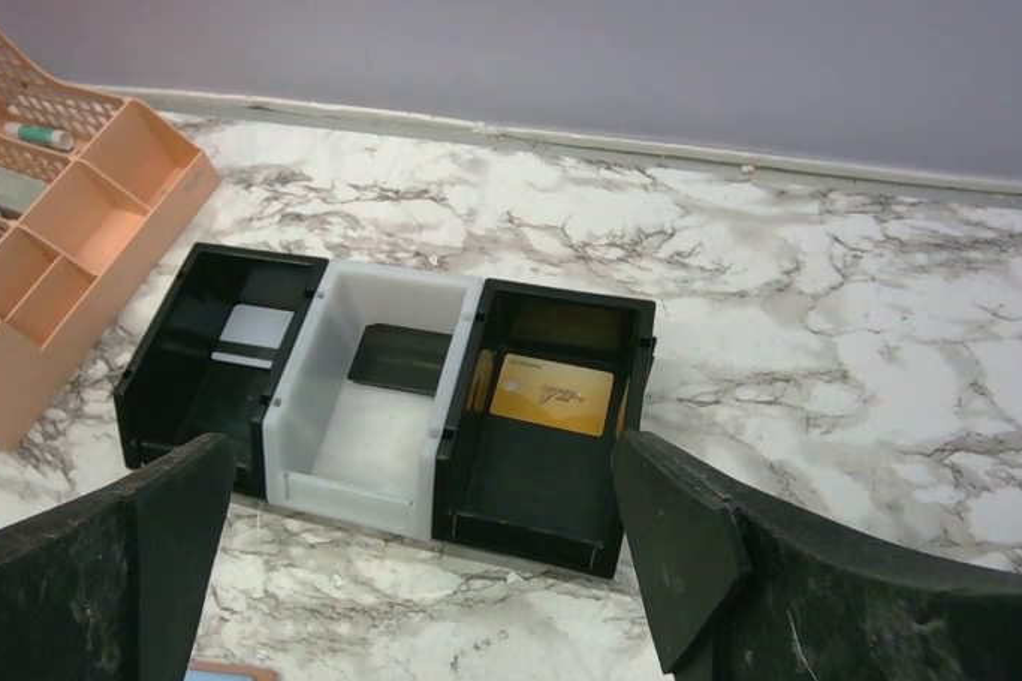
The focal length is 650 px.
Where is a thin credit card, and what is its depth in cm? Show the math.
Location: (552, 395)
Edges: (545, 426), (559, 363)
Size in pixels = √((559 − 545)² + (426 − 363)²) = 65 px
Actual size ≈ 5.2 cm
Distance from the camera = focal length × actual size / size in pixels = 650 × 5.2 / 65 = 52.0 cm
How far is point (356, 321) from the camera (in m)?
0.531
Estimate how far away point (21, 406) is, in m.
0.536
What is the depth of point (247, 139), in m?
0.694
